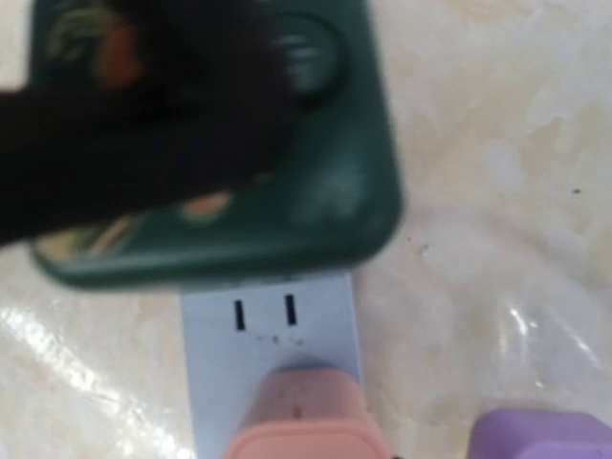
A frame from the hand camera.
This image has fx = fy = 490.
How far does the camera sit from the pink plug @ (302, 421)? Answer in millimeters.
72 mm.
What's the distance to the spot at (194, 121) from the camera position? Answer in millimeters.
48 mm.
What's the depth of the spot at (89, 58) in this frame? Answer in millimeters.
65 mm.
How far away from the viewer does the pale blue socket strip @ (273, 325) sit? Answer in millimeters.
113 mm.
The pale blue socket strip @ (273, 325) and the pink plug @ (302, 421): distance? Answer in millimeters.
43 mm.
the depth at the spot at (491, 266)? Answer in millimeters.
149 mm.
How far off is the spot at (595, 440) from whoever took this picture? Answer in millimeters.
118 mm.
